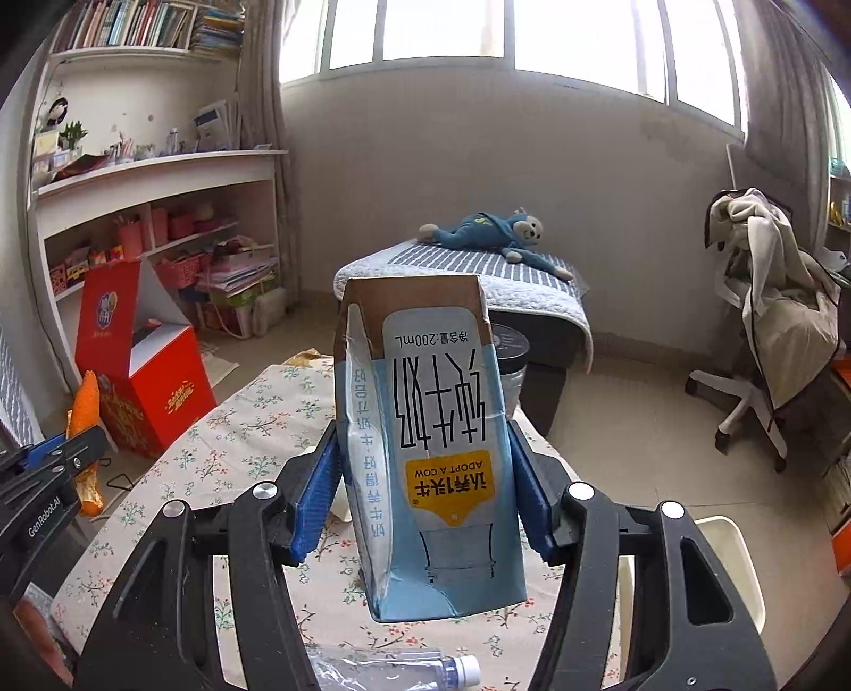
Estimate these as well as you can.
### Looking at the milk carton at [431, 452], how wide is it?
roughly 5.2 cm

